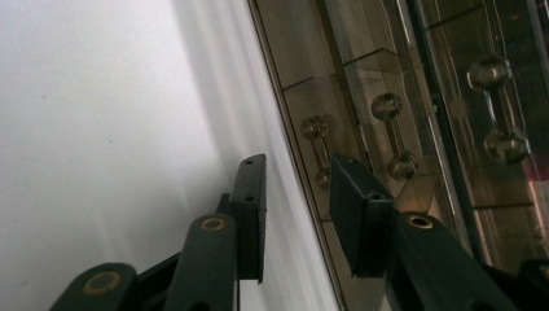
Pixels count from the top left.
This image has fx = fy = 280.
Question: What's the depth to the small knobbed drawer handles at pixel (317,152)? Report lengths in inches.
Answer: approx. 5.4 in

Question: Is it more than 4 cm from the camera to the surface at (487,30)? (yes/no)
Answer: yes

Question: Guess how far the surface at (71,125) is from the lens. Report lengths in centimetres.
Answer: approx. 7.2 cm

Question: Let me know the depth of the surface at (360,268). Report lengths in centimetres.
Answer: approx. 7.2 cm

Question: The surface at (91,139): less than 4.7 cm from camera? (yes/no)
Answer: no

